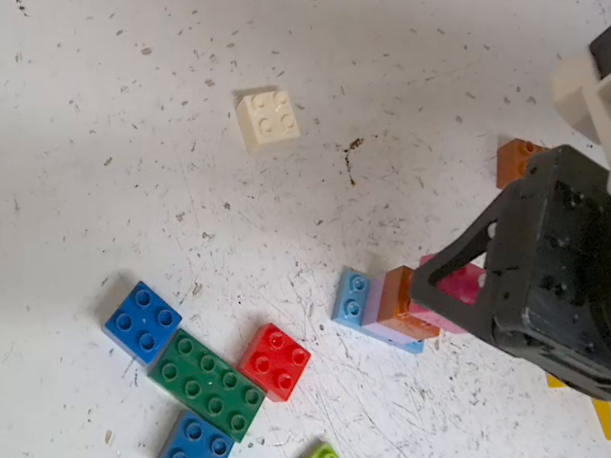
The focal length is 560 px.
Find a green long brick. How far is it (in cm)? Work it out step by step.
Location: (194, 375)
Edges: (163, 352), (252, 419)
Apparent span = √((252 - 163)² + (419 - 352)²) = 111 px
Real span ≈ 6.2 cm
Distance = focal length · real span / apparent span = 560 · 6.2 / 111 = 31.3 cm
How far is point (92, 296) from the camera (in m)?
0.323
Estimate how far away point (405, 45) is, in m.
0.428
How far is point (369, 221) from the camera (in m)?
0.385
